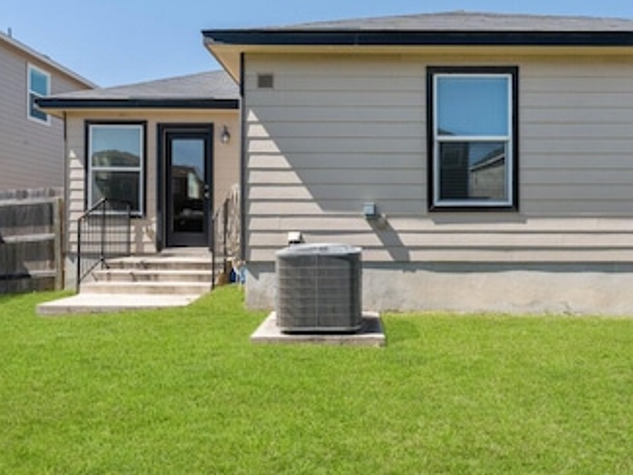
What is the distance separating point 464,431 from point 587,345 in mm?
2358

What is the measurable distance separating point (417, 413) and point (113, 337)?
325 cm

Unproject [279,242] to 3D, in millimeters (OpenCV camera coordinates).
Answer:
(-394, 48, 6715)

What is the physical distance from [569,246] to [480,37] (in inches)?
99.4

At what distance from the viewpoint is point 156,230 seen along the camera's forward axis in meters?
9.92

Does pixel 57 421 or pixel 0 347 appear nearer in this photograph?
pixel 57 421

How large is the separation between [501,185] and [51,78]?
1420 cm

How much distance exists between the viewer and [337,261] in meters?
5.32

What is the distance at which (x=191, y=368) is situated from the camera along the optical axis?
4568mm

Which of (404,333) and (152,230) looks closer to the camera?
(404,333)

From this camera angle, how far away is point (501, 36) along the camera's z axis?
20.0 ft

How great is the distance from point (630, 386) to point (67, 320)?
5.52 metres

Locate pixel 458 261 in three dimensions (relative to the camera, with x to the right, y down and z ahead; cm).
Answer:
(163, 27, 654)

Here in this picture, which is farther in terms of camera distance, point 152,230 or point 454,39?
point 152,230

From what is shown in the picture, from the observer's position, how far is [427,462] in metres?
2.93

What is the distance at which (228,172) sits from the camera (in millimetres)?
9768

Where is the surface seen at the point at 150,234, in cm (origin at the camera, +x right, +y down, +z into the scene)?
(-267, -6, 994)

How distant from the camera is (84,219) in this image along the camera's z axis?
959cm

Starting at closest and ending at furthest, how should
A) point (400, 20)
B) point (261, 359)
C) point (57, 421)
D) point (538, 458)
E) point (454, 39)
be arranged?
1. point (538, 458)
2. point (57, 421)
3. point (261, 359)
4. point (454, 39)
5. point (400, 20)

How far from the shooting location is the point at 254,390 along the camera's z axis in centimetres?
406

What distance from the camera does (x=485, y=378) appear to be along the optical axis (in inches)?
165

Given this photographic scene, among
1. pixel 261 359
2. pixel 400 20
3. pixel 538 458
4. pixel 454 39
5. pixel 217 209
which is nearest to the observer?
pixel 538 458

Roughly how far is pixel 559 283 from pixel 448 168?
1820mm
